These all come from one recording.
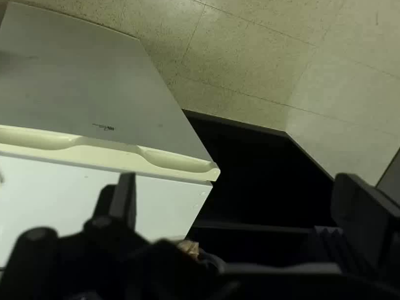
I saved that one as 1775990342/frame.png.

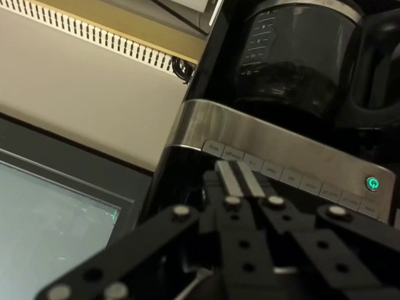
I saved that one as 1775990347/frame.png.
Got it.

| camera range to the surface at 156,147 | 0.63 metres |
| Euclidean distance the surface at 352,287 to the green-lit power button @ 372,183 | 0.24 metres |
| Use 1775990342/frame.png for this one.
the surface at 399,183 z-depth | 2.14 metres |
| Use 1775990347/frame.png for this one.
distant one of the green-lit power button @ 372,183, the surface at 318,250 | the green-lit power button @ 372,183 |
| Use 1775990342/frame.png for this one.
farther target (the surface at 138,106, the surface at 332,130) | the surface at 332,130 |
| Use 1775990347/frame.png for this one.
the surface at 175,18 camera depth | 0.66 metres |
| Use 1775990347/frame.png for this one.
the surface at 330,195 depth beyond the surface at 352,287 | 0.20 metres |
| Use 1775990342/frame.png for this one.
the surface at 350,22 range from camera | 1.53 metres |
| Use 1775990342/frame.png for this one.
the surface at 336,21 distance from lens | 1.50 metres |
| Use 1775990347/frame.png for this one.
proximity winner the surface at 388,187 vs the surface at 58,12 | the surface at 388,187 |
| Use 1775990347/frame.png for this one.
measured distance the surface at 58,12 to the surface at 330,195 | 0.57 metres |
